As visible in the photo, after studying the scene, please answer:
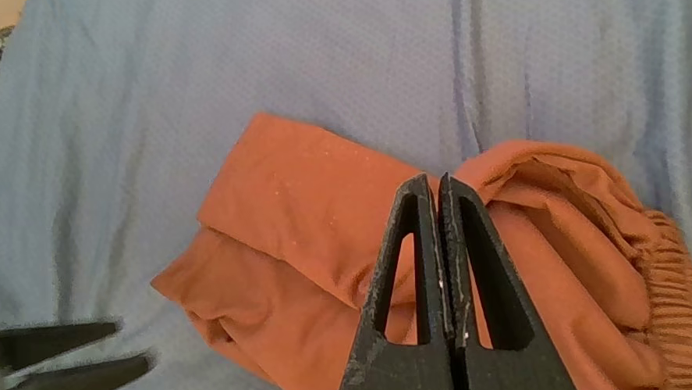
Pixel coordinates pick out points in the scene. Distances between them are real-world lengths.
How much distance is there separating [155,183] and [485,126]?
1.145 feet

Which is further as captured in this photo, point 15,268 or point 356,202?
point 15,268

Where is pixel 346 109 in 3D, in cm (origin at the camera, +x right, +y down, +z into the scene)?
(0.2, -7.8, 46.2)

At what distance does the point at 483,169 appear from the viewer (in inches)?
11.30

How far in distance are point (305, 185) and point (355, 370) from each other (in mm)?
346

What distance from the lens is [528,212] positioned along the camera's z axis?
29.7cm

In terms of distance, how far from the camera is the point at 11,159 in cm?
61.6

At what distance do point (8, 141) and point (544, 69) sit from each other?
60.8 centimetres

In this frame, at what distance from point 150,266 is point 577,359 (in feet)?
1.32

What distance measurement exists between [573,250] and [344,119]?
0.796ft

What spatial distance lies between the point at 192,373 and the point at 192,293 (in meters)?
0.08

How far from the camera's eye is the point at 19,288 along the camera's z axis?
1.821 ft

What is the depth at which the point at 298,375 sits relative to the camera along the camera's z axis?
0.35 metres

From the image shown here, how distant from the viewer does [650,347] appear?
268 millimetres

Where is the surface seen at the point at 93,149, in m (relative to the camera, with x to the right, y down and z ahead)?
(-0.286, -0.051, 0.593)

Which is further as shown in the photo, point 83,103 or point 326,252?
point 83,103

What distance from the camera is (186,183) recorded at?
20.40 inches

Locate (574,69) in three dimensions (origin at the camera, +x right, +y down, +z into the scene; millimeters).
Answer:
(183, -100, 384)

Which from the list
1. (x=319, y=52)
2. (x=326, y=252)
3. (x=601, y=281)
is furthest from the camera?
(x=319, y=52)

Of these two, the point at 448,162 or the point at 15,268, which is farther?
the point at 15,268

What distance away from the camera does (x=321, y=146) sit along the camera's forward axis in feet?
1.44

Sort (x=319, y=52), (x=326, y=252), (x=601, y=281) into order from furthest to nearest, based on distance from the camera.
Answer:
(x=319, y=52) > (x=326, y=252) > (x=601, y=281)

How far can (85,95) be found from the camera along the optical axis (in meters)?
0.62
